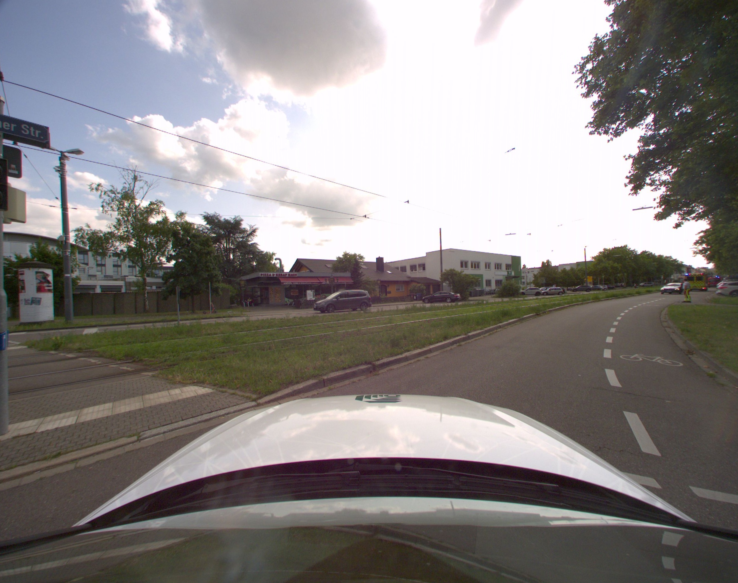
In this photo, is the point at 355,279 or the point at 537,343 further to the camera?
the point at 355,279

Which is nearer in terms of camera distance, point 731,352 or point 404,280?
point 731,352

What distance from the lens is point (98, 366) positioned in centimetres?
617

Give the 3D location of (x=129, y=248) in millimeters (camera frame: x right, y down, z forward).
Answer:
(-22648, -3746, 25617)

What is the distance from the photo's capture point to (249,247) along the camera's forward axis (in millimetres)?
57179

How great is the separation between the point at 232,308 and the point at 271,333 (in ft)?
78.7

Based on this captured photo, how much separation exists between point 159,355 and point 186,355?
0.80 m

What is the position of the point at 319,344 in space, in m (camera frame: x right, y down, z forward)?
(-1.47, 1.47, 7.48)

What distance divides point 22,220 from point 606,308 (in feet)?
73.6

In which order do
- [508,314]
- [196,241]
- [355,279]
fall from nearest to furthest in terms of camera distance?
[508,314], [196,241], [355,279]

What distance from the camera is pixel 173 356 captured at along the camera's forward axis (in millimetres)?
6696

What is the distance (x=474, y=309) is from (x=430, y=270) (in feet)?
127

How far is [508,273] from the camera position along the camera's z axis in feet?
217

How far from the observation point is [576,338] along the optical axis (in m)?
7.96

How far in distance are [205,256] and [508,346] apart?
27.5 meters

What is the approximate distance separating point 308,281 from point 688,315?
3028 centimetres

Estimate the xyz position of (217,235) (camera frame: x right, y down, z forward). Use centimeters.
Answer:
(-2992, -1028, 5260)

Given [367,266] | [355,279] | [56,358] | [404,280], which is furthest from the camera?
[367,266]

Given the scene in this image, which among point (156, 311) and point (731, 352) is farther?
point (156, 311)

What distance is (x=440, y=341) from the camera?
7.15m

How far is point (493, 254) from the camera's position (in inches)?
2466

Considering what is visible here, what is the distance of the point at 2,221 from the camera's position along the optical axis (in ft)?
10.00

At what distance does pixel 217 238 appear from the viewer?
174ft
